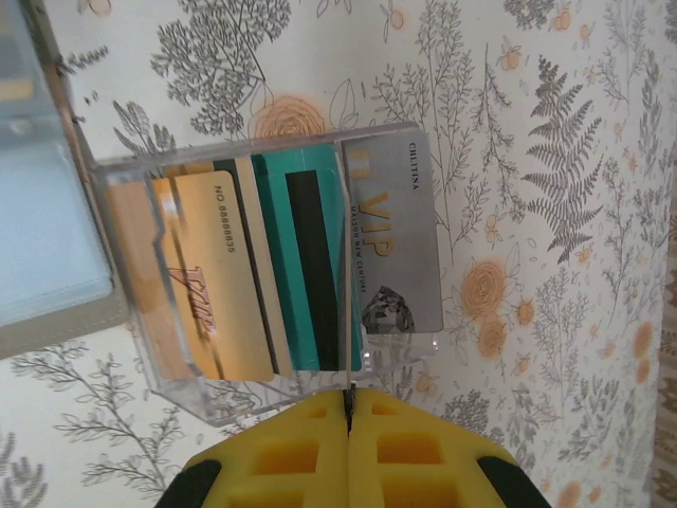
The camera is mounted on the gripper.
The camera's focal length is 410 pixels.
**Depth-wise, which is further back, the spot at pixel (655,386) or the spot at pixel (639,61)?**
The spot at pixel (655,386)

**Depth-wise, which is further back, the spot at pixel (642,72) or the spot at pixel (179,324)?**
The spot at pixel (642,72)

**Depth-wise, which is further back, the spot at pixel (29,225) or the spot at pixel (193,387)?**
The spot at pixel (193,387)

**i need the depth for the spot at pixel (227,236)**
15.2 cm

